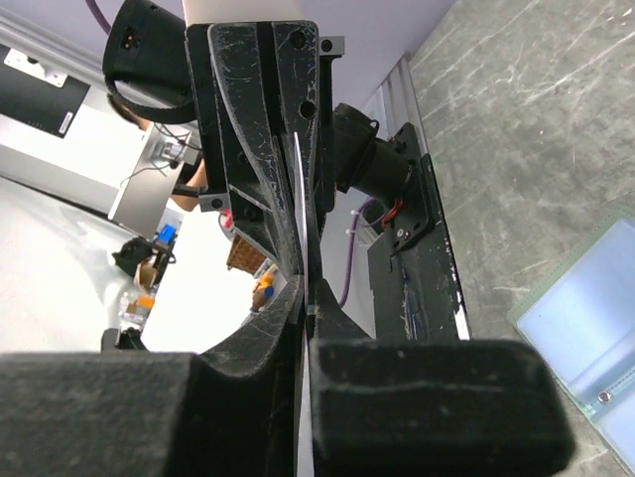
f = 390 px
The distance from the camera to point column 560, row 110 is 0.321 meters.
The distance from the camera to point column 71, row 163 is 2.768 meters.
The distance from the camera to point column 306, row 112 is 0.181 meters.
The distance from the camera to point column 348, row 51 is 0.668 meters.
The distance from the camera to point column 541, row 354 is 0.252 meters.
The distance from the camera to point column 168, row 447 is 0.030 meters.
